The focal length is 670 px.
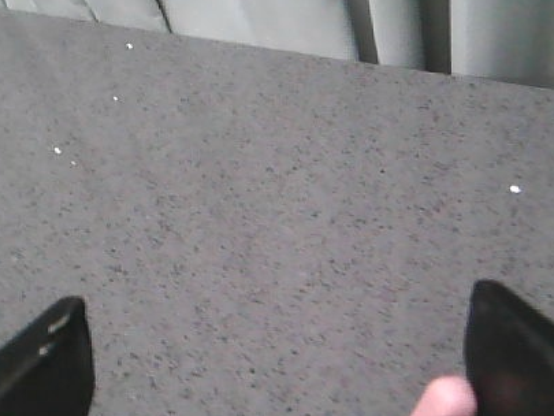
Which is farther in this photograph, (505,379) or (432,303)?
(432,303)

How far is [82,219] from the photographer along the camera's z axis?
0.48m

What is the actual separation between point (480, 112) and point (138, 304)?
0.868ft

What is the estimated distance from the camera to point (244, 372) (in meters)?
0.37

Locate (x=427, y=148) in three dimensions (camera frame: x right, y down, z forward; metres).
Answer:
(0.103, -0.041, 0.458)

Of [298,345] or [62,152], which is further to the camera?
[62,152]

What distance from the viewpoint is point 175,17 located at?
2.022 feet

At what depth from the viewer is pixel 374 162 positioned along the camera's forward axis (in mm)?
460

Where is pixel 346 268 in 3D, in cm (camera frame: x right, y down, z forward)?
(4.1, 3.6, 40.4)

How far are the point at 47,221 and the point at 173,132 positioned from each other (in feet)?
0.38

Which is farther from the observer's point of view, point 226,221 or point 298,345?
point 226,221

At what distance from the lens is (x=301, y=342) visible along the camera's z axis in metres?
0.38

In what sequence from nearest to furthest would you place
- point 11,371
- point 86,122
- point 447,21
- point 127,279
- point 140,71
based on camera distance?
1. point 11,371
2. point 127,279
3. point 447,21
4. point 86,122
5. point 140,71

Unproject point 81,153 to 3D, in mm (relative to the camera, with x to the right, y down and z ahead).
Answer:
(-155, -43, 531)

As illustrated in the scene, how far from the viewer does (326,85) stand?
52.7 cm

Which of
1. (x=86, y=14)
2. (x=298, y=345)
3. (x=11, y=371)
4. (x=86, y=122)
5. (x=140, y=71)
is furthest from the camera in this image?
(x=86, y=14)

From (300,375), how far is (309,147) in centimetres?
17.8

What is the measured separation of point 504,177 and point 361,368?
0.518ft

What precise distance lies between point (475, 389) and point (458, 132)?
1.230 feet

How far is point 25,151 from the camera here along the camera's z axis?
1.801 ft

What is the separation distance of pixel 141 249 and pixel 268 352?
0.12m

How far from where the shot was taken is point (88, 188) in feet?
1.64

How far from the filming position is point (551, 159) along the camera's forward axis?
429 mm
